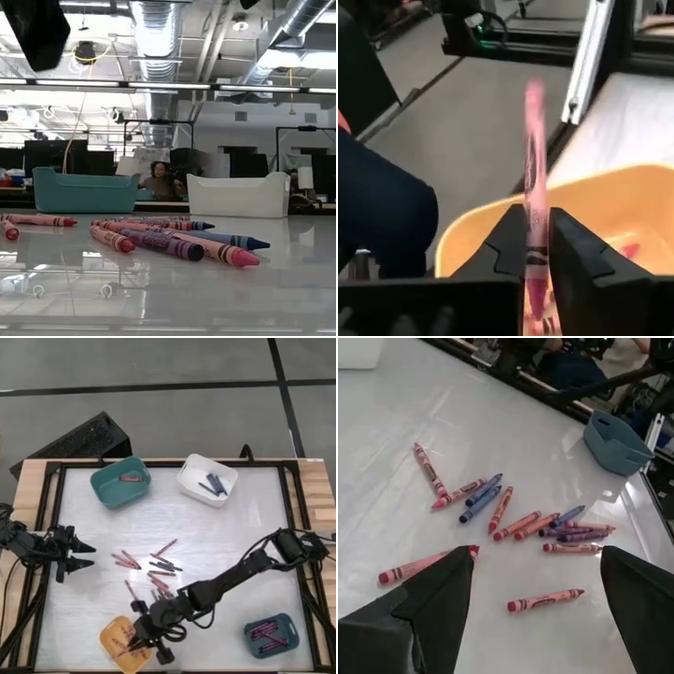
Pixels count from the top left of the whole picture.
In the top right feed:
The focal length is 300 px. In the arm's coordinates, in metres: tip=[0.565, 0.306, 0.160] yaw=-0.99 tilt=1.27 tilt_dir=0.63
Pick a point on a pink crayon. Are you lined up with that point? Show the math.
Pink crayon: pixel (533, 168)
Spot straight below the gripper: (537, 220)
Offset right in the image ~ 0.001 m
Offset up in the image ~ 0.010 m
Image right, in the arm's axes = (cos(yaw), sin(yaw)) = (cos(-0.99), sin(-0.99)) = (0.549, -0.836)
Image up, in the arm's axes = (-sin(yaw), cos(yaw)) = (0.836, 0.549)
Move = offset right * image right + offset up * image up = 0.001 * (0.549, -0.836) + 0.010 * (0.836, 0.549) = (0.009, 0.005) m
Target = tip + move = (0.565, 0.306) + (0.009, 0.005) = (0.574, 0.311) m
Distance to move = sqrt(0.009**2 + 0.005**2) = 0.010 m
Lined up (within 0.02 m)? 0.010 < 0.02, so yes
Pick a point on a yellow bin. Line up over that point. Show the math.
Yellow bin: pixel (646, 202)
Spot straight below the gripper: (537, 220)
Offset right in the image ~ 0.069 m
Offset up in the image ~ 0.066 m
Image right, in the arm's axes = (cos(yaw), sin(yaw)) = (cos(-0.99), sin(-0.99)) = (0.549, -0.836)
Image up, in the arm's axes = (-sin(yaw), cos(yaw)) = (0.836, 0.549)
Move = offset right * image right + offset up * image up = 0.069 * (0.549, -0.836) + 0.066 * (0.836, 0.549) = (0.093, -0.021) m
Target = tip + move = (0.565, 0.306) + (0.093, -0.021) = (0.658, 0.285) m
Distance to move = sqrt(0.093**2 + (-0.021)**2) = 0.095 m
Lined up to begin with (within 0.02 m)? 0.095 >= 0.02, so no
